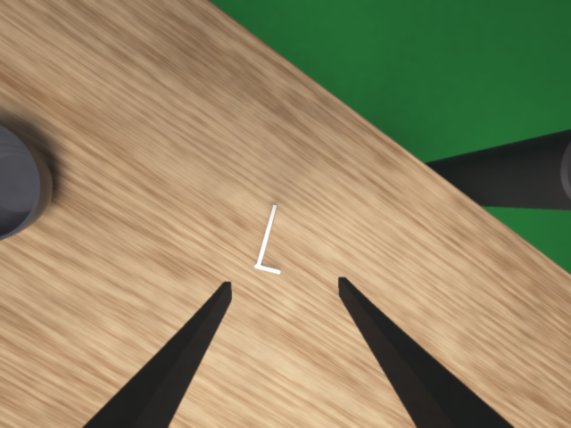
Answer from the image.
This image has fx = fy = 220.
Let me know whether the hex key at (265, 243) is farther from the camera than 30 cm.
No.
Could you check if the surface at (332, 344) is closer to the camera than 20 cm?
No.
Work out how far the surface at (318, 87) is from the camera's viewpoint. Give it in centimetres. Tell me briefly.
The depth of the surface at (318, 87) is 21.6 cm.
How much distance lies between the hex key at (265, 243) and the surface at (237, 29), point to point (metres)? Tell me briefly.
The 3D distance between the hex key at (265, 243) and the surface at (237, 29) comes to 0.211 m.
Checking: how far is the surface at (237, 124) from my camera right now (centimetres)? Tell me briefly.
The camera sees the surface at (237, 124) at a depth of 21.6 cm.
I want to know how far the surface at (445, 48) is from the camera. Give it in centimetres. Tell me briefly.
The distance from the camera to the surface at (445, 48) is 94.1 cm.
